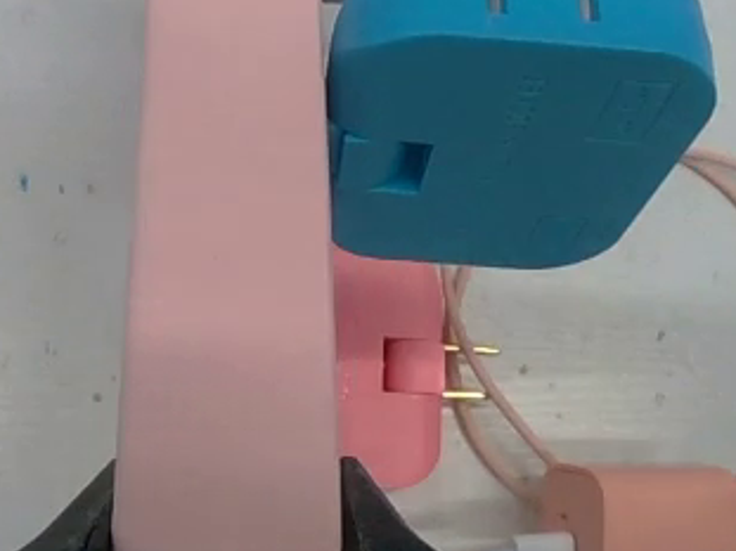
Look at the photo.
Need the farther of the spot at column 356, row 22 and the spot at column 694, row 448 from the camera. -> spot at column 694, row 448
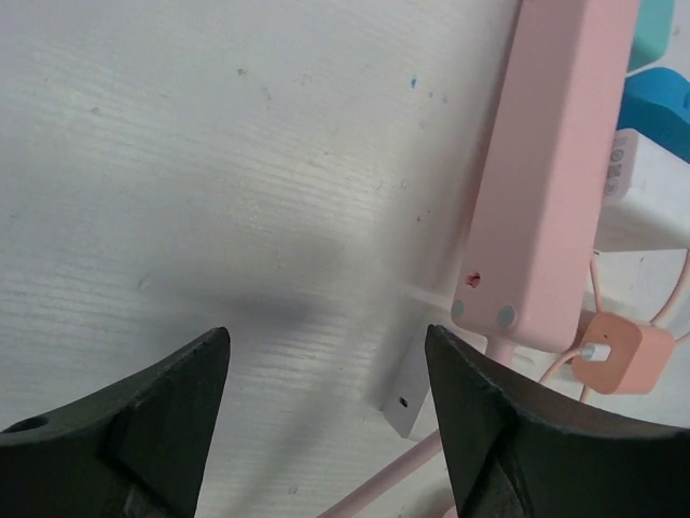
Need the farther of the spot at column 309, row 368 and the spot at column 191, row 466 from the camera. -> spot at column 309, row 368
